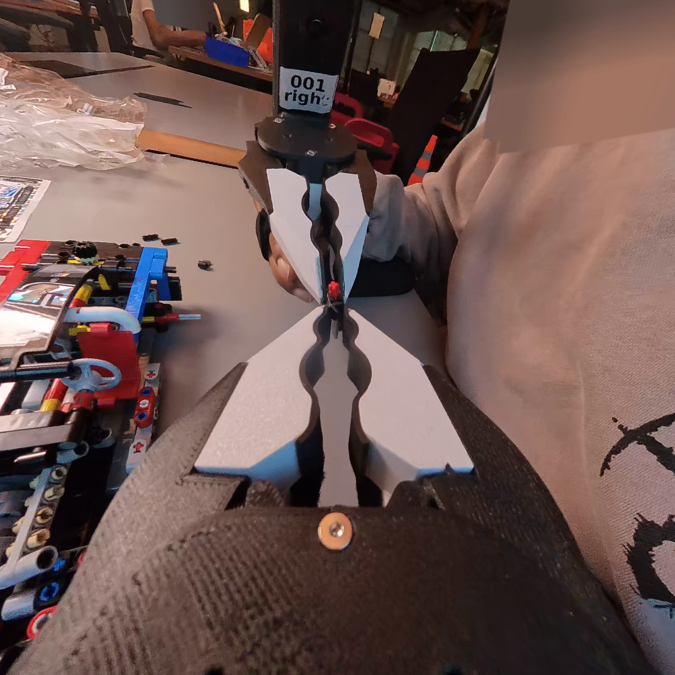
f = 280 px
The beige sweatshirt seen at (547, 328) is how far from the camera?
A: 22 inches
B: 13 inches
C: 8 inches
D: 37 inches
C
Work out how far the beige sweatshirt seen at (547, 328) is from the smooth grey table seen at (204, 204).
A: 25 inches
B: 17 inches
B
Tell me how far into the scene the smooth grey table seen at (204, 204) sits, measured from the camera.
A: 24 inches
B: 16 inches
B
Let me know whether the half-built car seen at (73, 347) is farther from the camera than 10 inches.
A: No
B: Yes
A
